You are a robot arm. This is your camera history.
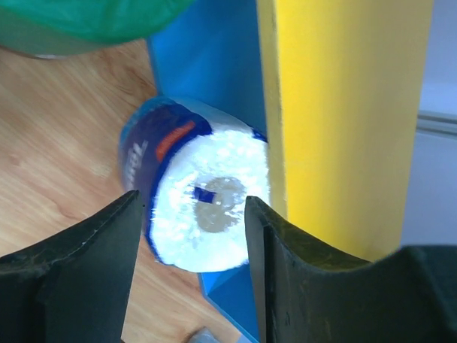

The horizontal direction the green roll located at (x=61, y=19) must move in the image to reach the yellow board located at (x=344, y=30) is right.
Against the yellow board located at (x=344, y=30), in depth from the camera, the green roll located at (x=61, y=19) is closer.
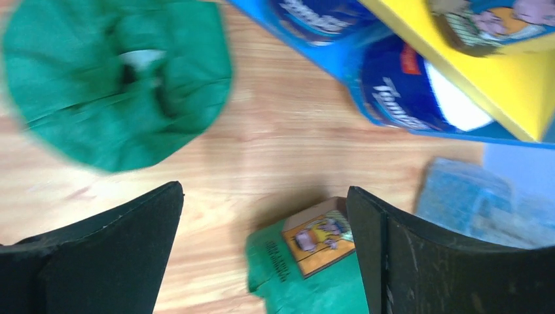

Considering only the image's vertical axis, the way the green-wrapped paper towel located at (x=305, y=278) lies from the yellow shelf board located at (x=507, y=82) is down.
